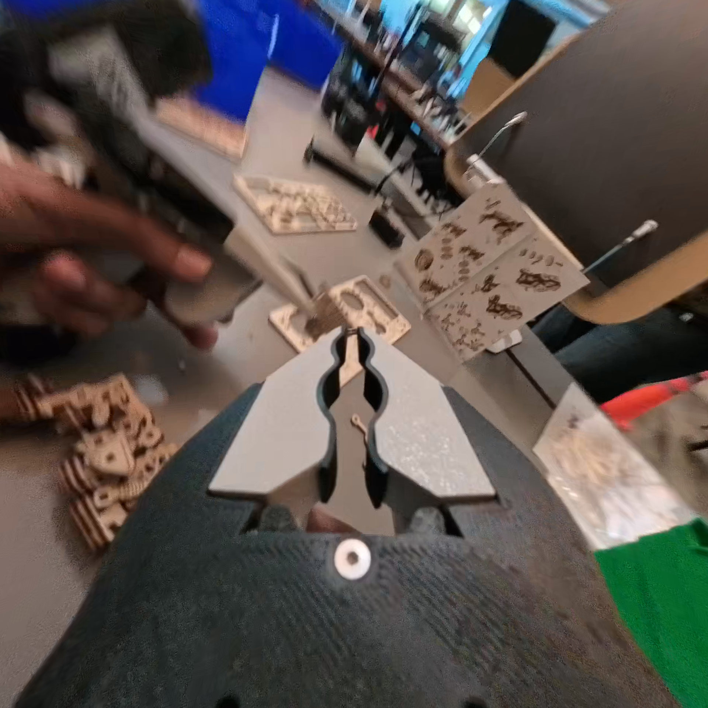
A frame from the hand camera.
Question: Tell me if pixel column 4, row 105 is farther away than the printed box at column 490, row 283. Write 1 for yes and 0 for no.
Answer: 0

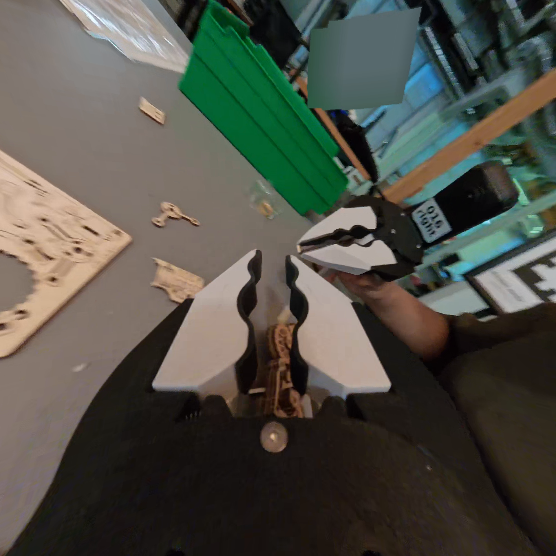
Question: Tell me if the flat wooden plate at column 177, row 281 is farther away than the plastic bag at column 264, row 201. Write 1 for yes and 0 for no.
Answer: 0

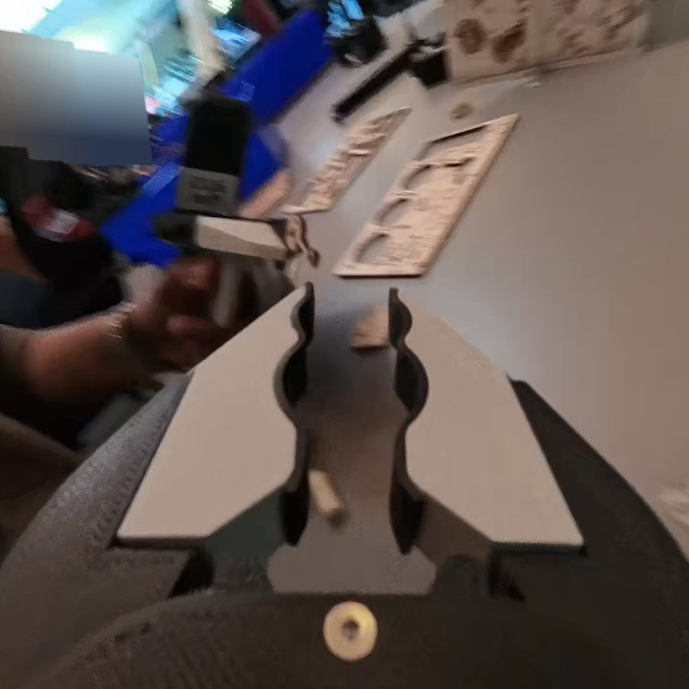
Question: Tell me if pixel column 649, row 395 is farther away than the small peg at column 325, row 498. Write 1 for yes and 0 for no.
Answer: 0

